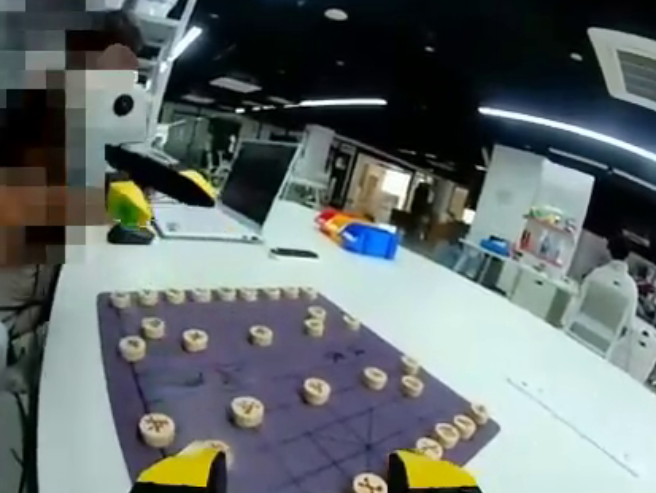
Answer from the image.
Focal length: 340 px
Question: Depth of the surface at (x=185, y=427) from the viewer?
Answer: 21.3cm

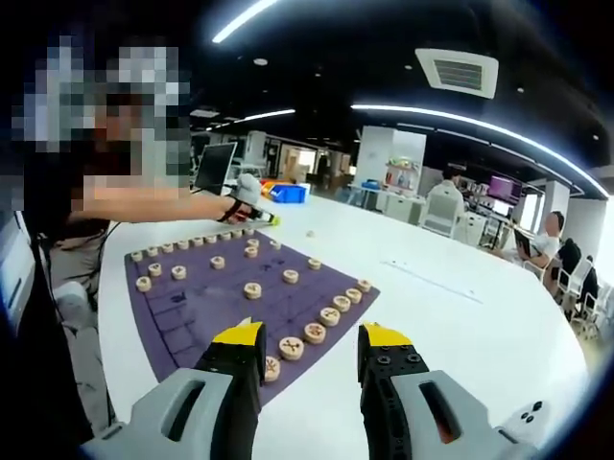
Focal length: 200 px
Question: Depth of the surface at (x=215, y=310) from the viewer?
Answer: 24.2cm

